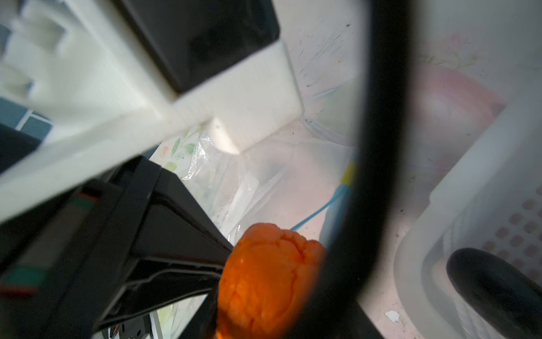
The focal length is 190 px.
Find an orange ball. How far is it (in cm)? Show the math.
Pixel: (268, 280)
Edge pixels: (223, 273), (304, 302)
Apparent span = sqrt((304 - 223)^2 + (302 - 273)^2) = 86 px
Physical span ≈ 3.2 cm
Distance = focal length * physical span / apparent span = 190 * 3.2 / 86 = 7.1 cm
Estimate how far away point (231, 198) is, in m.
0.338
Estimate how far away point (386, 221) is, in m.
0.218
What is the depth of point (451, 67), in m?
0.237
